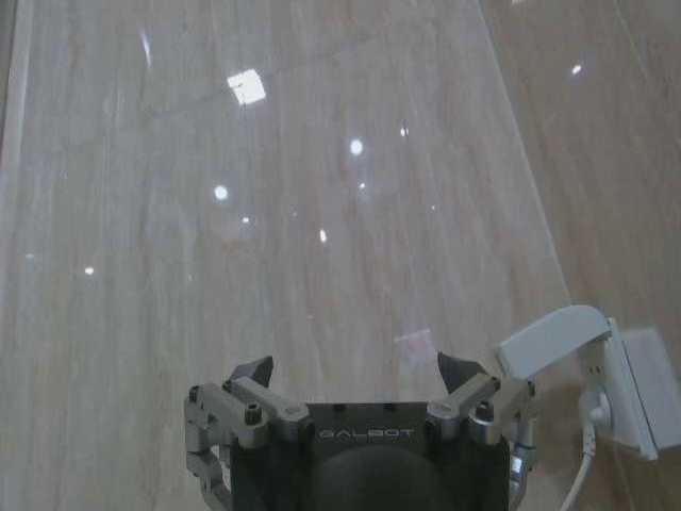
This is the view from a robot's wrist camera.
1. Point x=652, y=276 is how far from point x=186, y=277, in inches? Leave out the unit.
25.2
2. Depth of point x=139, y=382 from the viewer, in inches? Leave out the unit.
21.9
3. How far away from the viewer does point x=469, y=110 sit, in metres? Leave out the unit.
0.602
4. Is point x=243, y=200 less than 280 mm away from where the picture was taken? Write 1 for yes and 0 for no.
0
